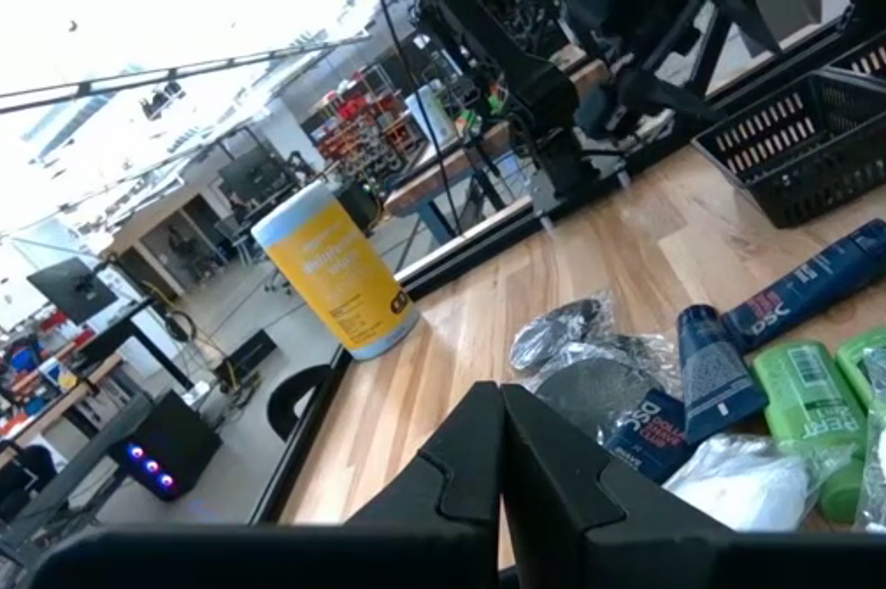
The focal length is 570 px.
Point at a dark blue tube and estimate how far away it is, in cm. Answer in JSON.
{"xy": [871, 253], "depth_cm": 32.0}
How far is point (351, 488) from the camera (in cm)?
50.0
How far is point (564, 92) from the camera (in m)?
0.665
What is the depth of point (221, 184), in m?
5.259
